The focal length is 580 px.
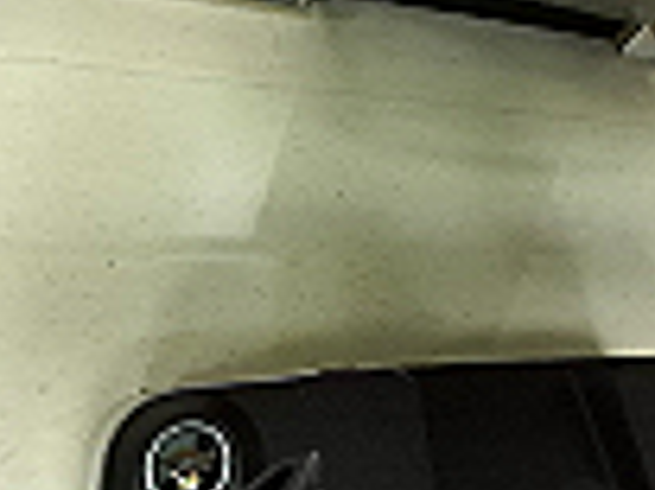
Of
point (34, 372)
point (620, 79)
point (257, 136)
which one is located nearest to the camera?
point (34, 372)

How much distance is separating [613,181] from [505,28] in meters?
0.35

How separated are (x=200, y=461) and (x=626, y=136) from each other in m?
0.98

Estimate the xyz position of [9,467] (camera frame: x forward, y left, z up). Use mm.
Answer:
(659, 331, -235)

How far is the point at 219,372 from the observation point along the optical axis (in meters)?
0.73

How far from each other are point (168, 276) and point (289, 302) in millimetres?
155

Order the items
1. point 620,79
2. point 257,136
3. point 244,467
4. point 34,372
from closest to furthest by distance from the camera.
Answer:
point 244,467 → point 34,372 → point 257,136 → point 620,79

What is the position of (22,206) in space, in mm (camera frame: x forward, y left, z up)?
(758, 369, 47)

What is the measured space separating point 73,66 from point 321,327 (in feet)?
1.60

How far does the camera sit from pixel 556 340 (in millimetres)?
854

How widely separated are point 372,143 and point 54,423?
557mm

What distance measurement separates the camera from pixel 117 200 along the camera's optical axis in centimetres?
78.4

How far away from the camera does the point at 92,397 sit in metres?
0.69

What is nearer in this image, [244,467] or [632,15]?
[244,467]

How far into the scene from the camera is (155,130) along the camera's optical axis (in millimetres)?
826

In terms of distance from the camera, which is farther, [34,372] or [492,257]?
[492,257]

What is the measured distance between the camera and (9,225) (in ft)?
2.46

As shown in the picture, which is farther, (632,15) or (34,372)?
(632,15)

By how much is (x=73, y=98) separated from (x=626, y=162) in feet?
3.03

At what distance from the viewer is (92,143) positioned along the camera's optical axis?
802 mm

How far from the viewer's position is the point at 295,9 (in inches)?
37.47

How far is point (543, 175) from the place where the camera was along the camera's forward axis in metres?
0.96

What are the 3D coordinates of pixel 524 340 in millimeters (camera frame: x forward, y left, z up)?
(842, -297, -144)
